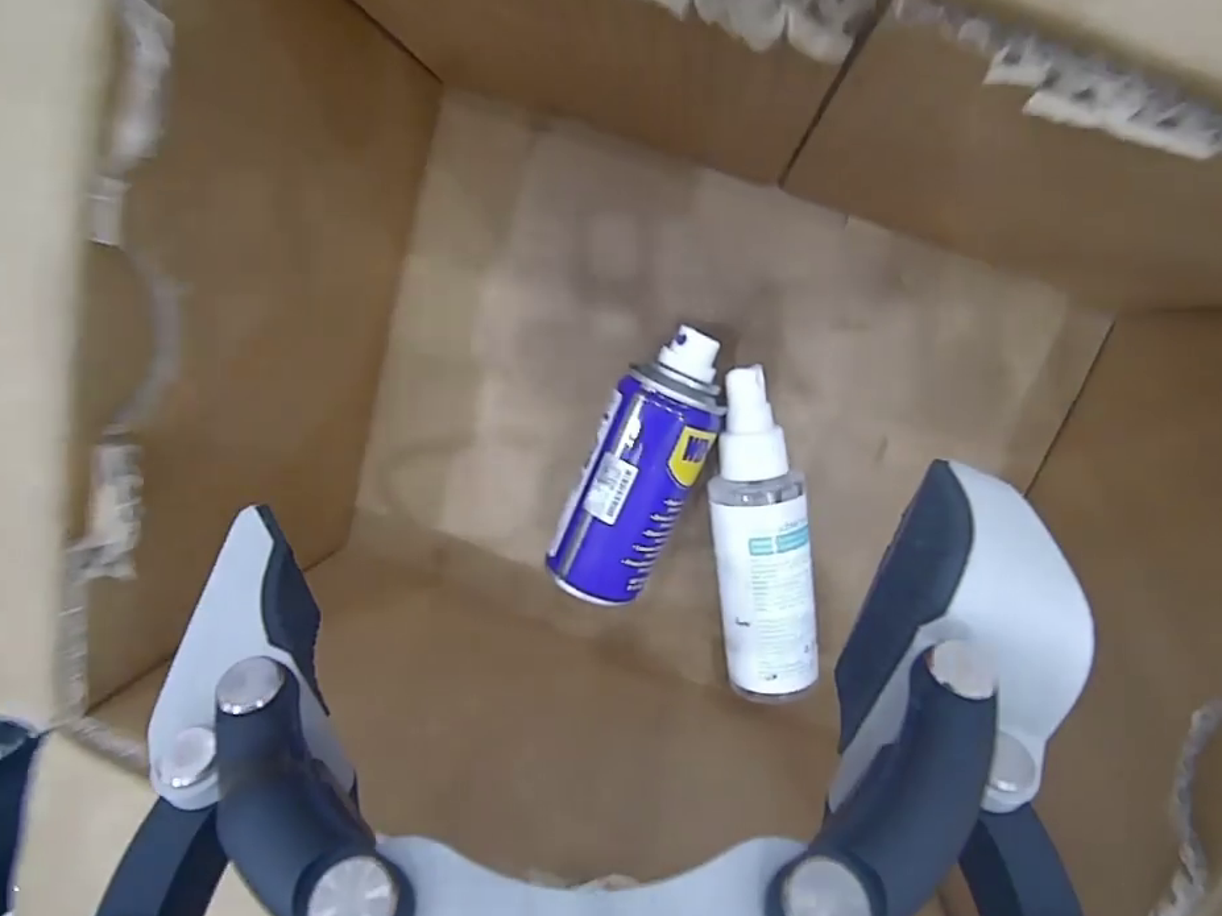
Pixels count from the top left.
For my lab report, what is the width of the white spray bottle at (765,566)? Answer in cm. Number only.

3.8

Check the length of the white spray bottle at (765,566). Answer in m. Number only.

0.136

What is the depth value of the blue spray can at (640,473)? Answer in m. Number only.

0.249

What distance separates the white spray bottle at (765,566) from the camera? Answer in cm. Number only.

25.4

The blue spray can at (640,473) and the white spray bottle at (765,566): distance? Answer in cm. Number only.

6.2

